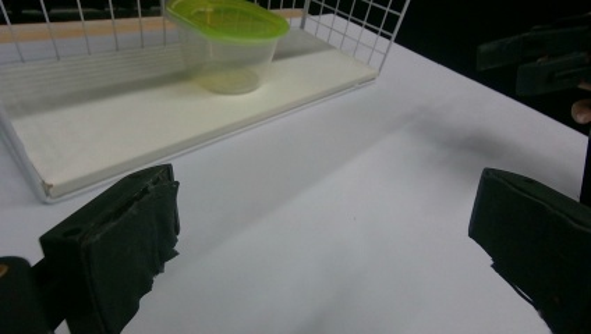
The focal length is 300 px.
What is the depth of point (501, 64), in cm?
29.9
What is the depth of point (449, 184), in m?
0.287
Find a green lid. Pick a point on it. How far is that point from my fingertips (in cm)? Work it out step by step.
Where the fingertips would meet: at (321, 187), depth ≈ 11.4 cm
Green lid: at (234, 21), depth ≈ 29.7 cm
Ahead = object depth - fingertip depth = 29.7 - 11.4 = 18.3 cm
Right of the fingertips ≈ -7.0 cm
Down from the fingertips ≈ -15.1 cm
Straight-line distance = √(ahead² + right² + down²) = √(18.3² + (-7.0)² + (-15.1)²) = 24.7 cm
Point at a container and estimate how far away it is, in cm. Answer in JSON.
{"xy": [229, 71], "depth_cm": 27.2}
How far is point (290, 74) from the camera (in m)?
0.353
